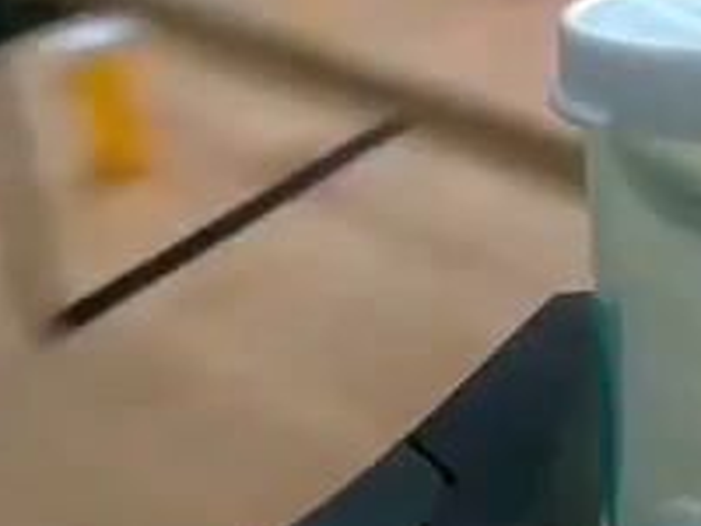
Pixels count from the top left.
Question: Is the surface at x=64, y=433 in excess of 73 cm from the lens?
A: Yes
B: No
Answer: B

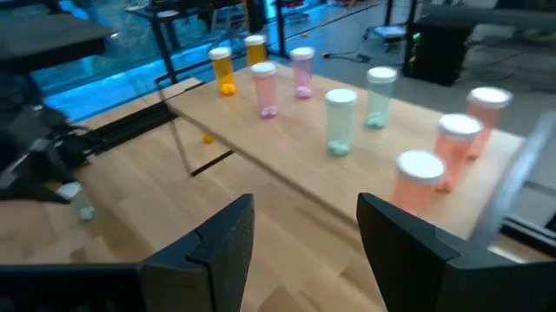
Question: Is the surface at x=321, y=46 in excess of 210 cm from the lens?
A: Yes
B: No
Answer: A

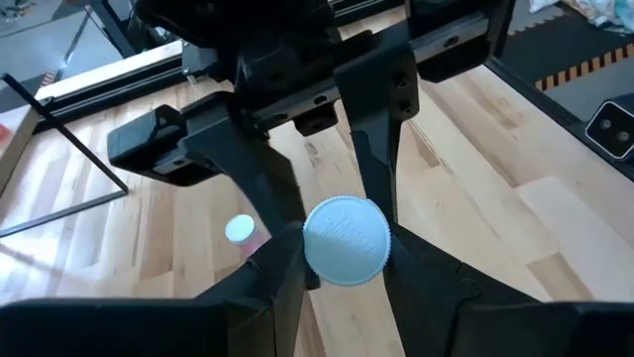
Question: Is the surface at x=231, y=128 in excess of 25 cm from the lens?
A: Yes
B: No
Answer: B

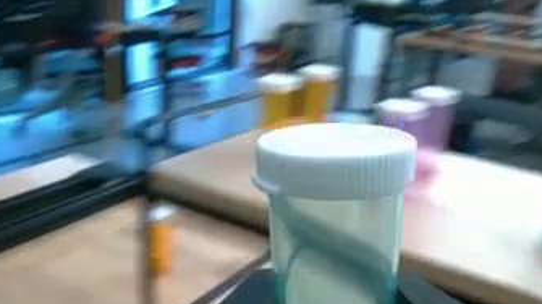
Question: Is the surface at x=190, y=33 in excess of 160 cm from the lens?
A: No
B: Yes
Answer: B

